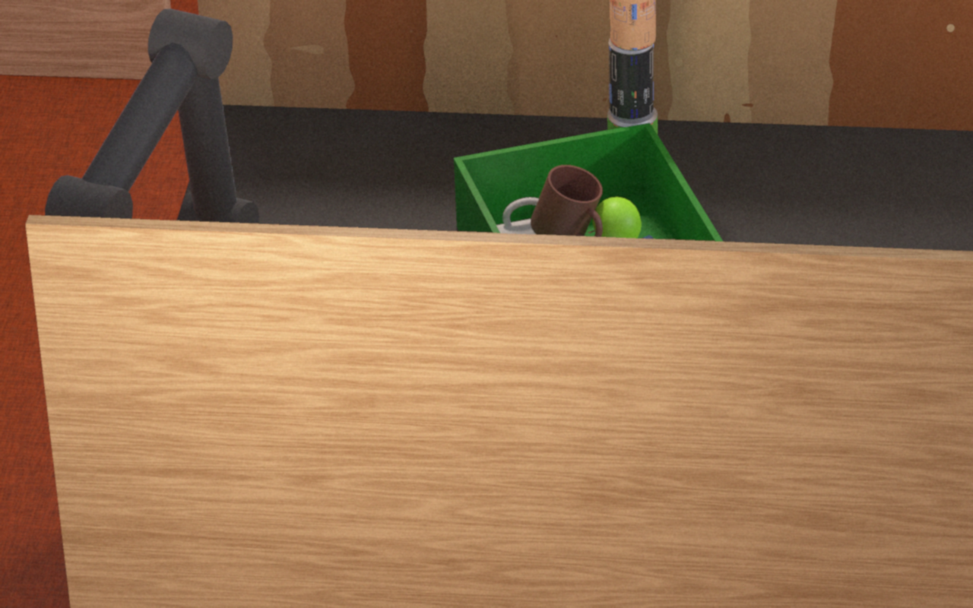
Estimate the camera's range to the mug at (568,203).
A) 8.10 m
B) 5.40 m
B)
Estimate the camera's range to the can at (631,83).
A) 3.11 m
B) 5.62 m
B)
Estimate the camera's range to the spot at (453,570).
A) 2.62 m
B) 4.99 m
B)
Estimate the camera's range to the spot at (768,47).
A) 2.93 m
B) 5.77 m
B)
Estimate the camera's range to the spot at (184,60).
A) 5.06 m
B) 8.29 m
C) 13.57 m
A)
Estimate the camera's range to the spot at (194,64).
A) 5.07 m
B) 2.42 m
A)
